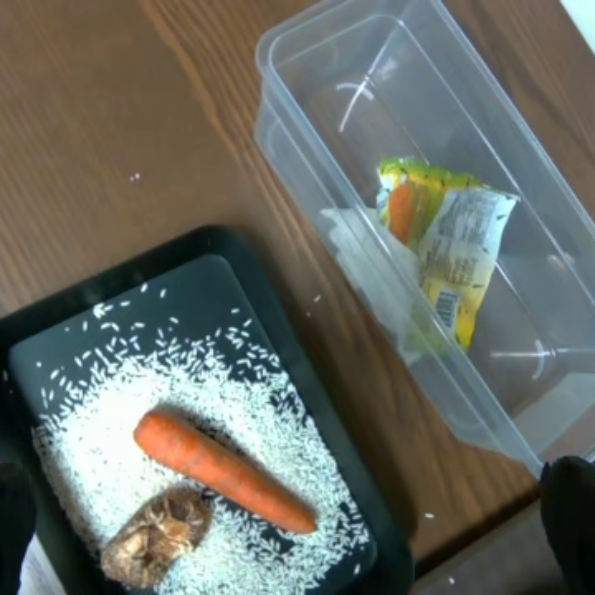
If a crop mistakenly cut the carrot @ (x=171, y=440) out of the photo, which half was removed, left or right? left
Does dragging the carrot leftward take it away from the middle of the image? yes
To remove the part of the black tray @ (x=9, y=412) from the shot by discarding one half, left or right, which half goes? left
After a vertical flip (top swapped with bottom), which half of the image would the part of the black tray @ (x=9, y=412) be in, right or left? left
